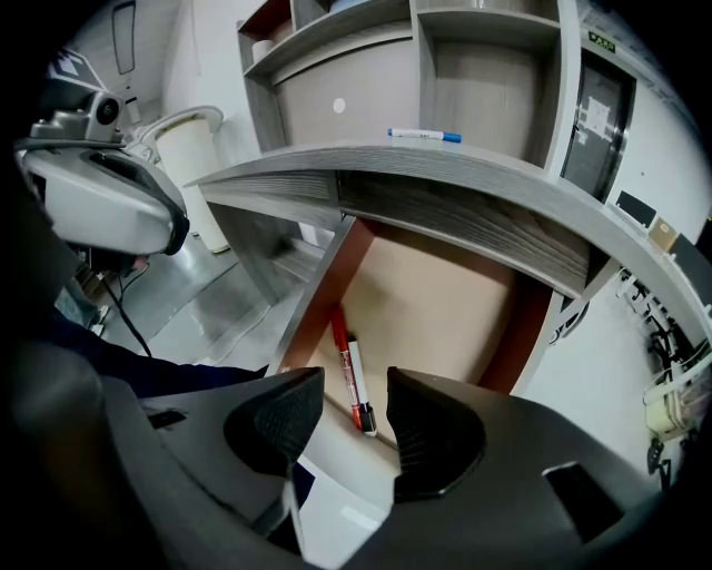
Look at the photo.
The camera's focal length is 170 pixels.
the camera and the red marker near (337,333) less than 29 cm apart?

Yes.

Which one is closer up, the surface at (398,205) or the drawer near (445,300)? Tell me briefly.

The surface at (398,205), it seems.

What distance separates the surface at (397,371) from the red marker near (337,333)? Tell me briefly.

I'd say 10.4 cm.

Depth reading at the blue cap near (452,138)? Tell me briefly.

Somewhere near 23.5 cm.

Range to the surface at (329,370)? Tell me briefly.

I'd estimate 18.6 cm.

